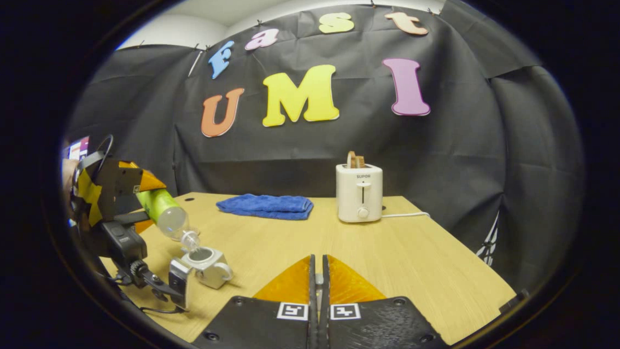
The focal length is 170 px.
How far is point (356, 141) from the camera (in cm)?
66.3
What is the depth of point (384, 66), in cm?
56.0
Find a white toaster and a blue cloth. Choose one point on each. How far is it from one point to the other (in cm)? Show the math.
White toaster: pixel (357, 181), depth: about 45.4 cm
Blue cloth: pixel (280, 207), depth: about 56.1 cm
Gap across the image: about 25.3 cm
Depth gap = 56.1 - 45.4 = 10.7 cm
Distance = sqrt(gap across the image^2 + depth gap^2) = sqrt(25.3^2 + 10.7^2) = 27.5 cm
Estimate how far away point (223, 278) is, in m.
0.196
